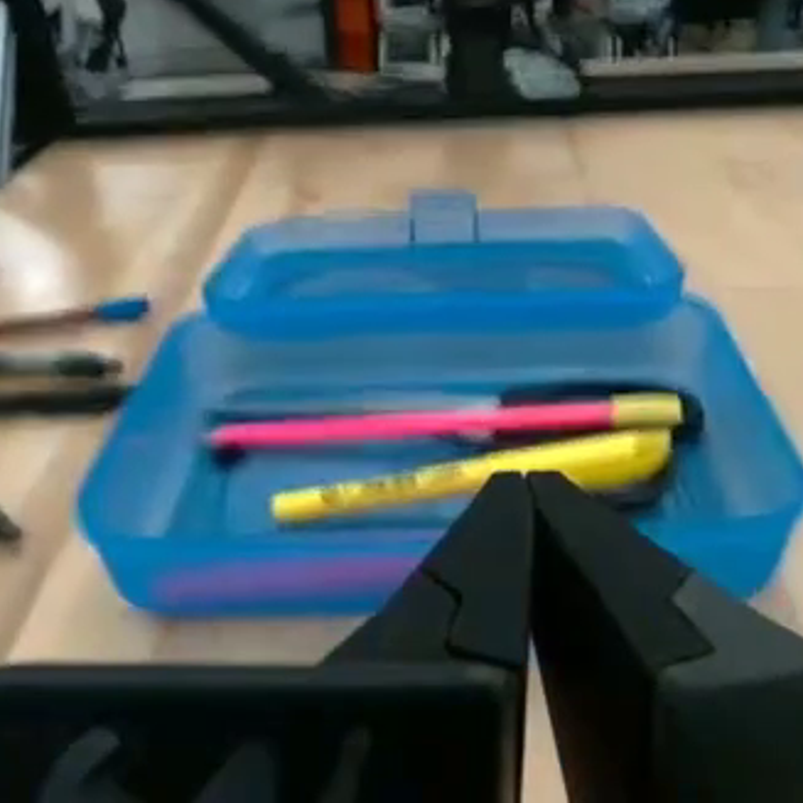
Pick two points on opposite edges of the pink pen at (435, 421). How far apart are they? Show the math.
Actual size ~ 17.6 cm
Edge pixels: (212, 434), (682, 408)
Size in the image = sqrt((682 - 212)**2 + (434 - 408)**2) = 471 px
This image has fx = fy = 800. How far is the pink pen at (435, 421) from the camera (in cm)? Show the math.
Distance from the camera = focal length * actual size / size in the image = 800 * 17.6 / 471 = 29.9 cm
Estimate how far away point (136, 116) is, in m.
0.647
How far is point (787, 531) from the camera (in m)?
0.220
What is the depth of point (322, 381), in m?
0.337
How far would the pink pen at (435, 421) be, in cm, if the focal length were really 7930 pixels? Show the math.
Distance from the camera = focal length * actual size / size in the image = 7930 * 17.6 / 471 = 296.3 cm
